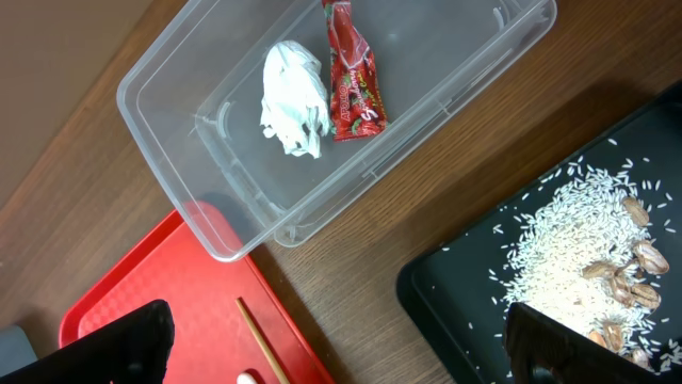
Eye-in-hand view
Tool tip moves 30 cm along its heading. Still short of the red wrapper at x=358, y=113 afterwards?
no

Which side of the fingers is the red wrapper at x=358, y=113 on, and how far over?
1.7 cm to the right

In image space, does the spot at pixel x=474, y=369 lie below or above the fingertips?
below

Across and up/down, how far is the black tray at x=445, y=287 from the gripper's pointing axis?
9.5 cm to the right; 13.3 cm down

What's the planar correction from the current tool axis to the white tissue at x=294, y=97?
4.2 cm to the left; 1.7 cm up

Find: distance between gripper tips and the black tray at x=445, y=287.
23.7 cm

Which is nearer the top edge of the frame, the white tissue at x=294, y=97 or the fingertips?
the white tissue at x=294, y=97

